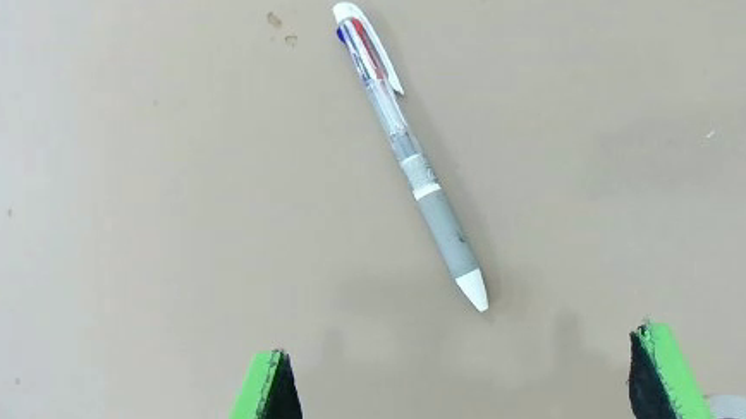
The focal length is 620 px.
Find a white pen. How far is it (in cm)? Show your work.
Location: (409, 155)
Opposite edges: (343, 2), (485, 309)
Size in the image = sqrt((485 - 343)**2 + (309 - 2)**2) = 338 px
Physical size ~ 14.2 cm
Distance = focal length * physical size / size in the image = 620 * 14.2 / 338 = 26.0 cm
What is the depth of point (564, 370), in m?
0.24
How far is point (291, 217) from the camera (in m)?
0.26
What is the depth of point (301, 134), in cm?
26.5
